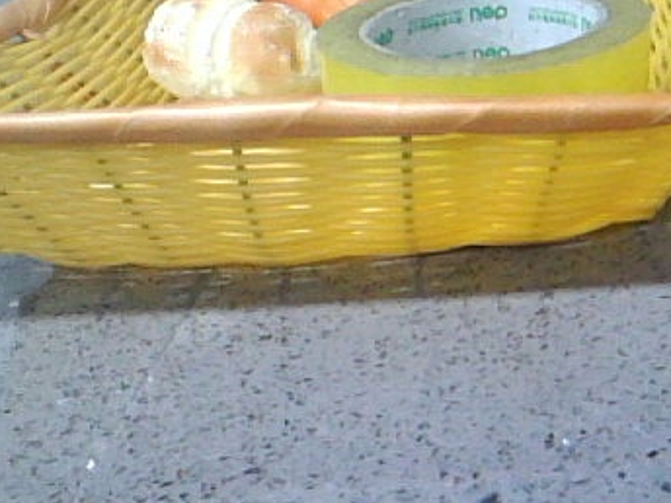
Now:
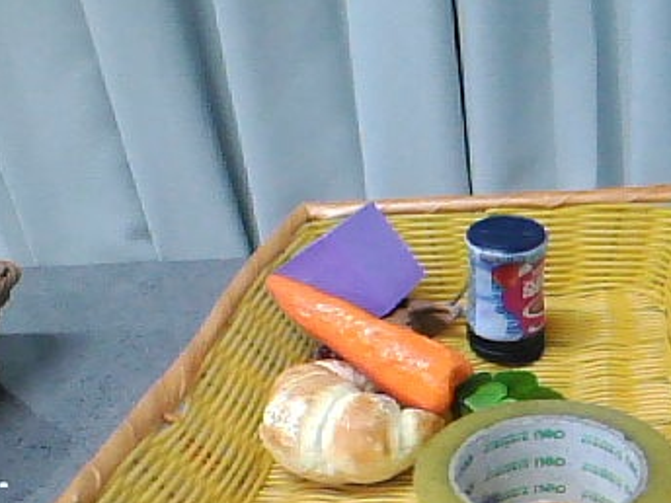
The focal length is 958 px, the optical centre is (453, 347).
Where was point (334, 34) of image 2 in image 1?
out of view
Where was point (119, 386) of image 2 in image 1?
hidden
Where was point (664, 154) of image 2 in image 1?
out of view
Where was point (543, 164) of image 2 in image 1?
out of view
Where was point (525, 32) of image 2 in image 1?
out of view
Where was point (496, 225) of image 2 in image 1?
out of view
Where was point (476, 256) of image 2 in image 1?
out of view
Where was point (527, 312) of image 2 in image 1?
out of view
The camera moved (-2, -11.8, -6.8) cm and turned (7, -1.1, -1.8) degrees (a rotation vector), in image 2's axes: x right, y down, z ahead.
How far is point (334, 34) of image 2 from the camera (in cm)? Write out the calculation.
Match in image 1: out of view, so can't triangulate
Estimated depth ≈ 74.3 cm
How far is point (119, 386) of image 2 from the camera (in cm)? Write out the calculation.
Match in image 1: hidden, so can't triangulate
Estimated depth ≈ 63.0 cm
